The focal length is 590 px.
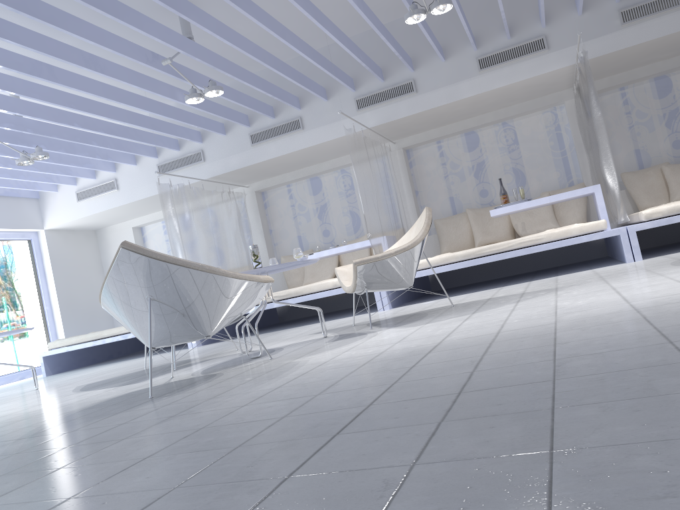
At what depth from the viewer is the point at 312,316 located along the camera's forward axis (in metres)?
7.86

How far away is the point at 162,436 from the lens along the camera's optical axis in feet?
5.76

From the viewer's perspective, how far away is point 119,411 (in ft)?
8.31

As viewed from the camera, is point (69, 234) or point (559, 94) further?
point (69, 234)

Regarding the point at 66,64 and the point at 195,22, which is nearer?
the point at 195,22

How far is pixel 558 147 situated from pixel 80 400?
596cm

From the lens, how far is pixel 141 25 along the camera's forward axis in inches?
170

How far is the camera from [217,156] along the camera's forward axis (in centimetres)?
739

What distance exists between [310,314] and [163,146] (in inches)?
115

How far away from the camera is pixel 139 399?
2.81 metres

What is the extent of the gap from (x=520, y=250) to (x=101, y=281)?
6704mm

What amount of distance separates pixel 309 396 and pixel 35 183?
7415 mm

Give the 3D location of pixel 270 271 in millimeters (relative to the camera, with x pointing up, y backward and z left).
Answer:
(-107, -3882, 457)

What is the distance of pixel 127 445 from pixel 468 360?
3.56ft

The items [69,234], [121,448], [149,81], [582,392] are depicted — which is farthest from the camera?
[69,234]

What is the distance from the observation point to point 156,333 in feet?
10.0

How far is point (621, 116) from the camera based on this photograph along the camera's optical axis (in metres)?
6.87

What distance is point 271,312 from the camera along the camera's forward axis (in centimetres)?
808

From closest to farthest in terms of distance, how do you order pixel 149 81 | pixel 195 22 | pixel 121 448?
pixel 121 448
pixel 195 22
pixel 149 81

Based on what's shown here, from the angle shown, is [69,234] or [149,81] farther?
[69,234]

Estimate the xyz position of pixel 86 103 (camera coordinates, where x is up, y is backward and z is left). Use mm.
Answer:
(1450, -5651, 2431)

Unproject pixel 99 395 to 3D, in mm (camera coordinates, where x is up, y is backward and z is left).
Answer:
(-816, -3421, 1398)

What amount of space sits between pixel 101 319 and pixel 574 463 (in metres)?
9.14
